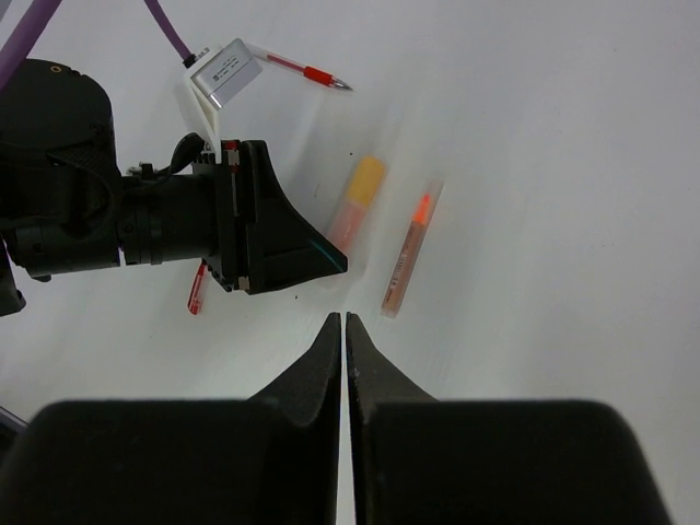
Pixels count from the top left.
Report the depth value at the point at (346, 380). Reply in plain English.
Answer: Close to 8.8 cm.
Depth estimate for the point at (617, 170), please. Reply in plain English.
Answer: About 32.7 cm.
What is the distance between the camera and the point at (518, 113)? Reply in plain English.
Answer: About 35.6 cm.
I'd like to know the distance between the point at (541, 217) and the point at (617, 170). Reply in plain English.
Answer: Around 6.7 cm, point to point.
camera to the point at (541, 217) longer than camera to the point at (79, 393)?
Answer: Nope.
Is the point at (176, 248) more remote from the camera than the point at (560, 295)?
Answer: Nope.
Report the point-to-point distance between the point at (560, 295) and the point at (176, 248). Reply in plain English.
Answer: About 27.1 cm apart.
